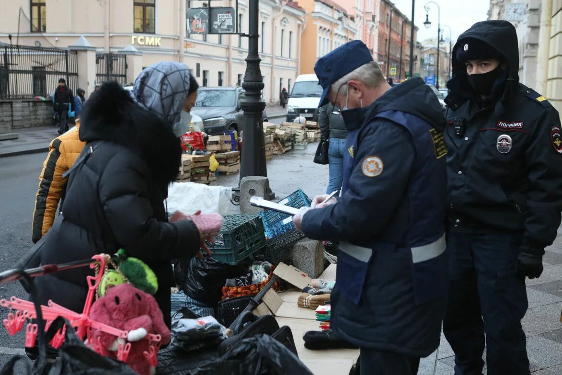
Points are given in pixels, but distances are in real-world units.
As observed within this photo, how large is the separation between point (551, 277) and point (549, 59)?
12.7 meters

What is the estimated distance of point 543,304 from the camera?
5.38 metres

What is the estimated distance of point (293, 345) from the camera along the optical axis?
11.6 ft

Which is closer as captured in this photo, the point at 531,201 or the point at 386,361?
the point at 386,361

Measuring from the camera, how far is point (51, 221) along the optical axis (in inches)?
189

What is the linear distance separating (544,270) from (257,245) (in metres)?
3.19

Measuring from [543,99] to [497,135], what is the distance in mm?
317

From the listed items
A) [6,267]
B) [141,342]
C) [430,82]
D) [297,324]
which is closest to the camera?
[141,342]

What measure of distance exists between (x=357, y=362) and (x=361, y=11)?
7957 cm

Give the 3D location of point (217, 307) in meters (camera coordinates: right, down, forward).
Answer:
(-0.47, 0.89, 4.65)

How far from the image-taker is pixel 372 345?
2.50m

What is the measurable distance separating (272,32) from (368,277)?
46.6 m

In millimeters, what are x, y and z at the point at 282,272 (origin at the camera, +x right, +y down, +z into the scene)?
(11, 670, 4941)

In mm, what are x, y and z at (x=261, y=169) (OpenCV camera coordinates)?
(-310, -287, 10191)

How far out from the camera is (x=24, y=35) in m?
33.9

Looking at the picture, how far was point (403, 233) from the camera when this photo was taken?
2.48 metres

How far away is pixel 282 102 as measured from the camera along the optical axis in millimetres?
47668

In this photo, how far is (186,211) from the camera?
6.35 meters

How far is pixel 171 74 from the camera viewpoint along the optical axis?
2583mm

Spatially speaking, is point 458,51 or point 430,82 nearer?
point 458,51

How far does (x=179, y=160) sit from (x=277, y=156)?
1486 cm

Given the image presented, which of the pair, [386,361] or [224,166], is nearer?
[386,361]

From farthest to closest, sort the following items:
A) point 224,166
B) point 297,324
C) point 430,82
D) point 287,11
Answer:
point 430,82
point 287,11
point 224,166
point 297,324
